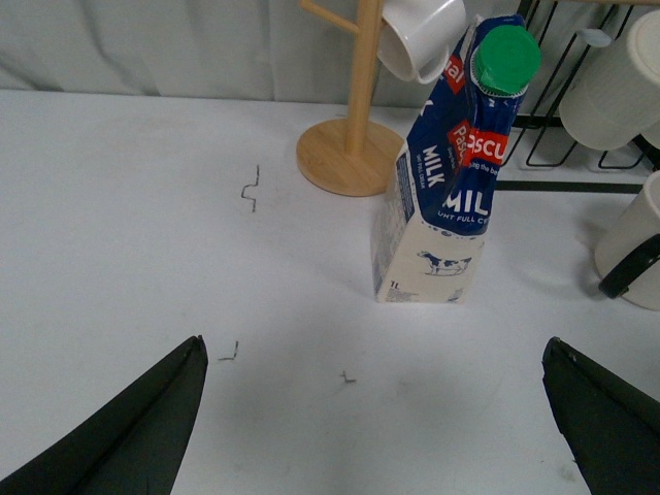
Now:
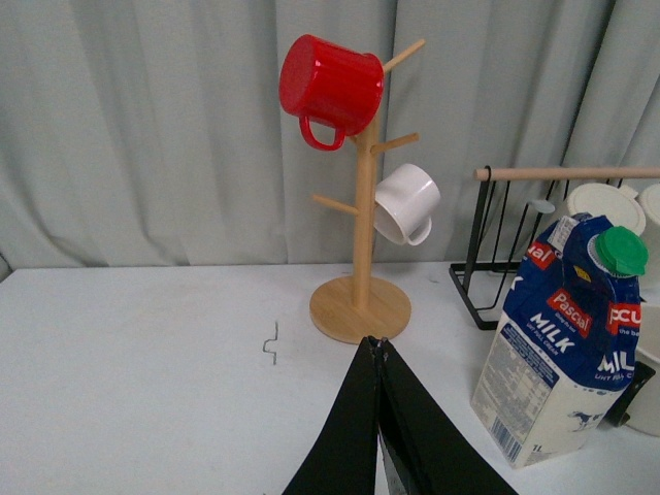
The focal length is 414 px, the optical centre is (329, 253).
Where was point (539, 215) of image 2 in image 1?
[587, 49]
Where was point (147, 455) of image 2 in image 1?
[113, 298]
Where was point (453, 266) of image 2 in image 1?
hidden
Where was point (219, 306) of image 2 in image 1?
[193, 145]
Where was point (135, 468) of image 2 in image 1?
[100, 311]
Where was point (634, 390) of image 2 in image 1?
[647, 264]
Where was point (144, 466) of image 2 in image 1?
[110, 309]
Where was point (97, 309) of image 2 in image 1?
[52, 141]
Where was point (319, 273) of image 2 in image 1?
[310, 114]
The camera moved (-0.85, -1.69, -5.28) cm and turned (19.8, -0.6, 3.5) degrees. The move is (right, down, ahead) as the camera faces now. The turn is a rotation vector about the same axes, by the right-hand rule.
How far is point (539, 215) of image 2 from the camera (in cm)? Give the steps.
Same point in image 1: (587, 49)
Lens distortion: small
Corrected for the turn = (587, 49) rotated by (-19.8, 0.6, -3.5) degrees = (558, 192)
Shift in y = 192 - 215 = -23 px
Pixels from centre = 192 - 253 = -61 px
Depth = (focal length × move down - pixels from centre × move ahead) / shift = (414 × (-1.69) - (-61) × (-5.28)) / (-23) = (-699.66 - 322.08) / (-23) = -1021.74 / (-23) = 44.4 cm
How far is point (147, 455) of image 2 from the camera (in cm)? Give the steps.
Same point in image 1: (113, 298)
Lens distortion: small
Corrected for the turn = (113, 298) rotated by (-19.8, 0.6, -3.5) degrees = (103, 469)
Shift in x = 103 - 147 = -44 px
Pixels from centre = 103 - 329 = -226 px
Depth = (focal length × move right - pixels from centre × move ahead) / shift = (414 × (-0.85) - (-226) × (-5.28)) / (-44) = (-351.9 - 1193.28) / (-44) = -1545.18 / (-44) = 35.1 cm
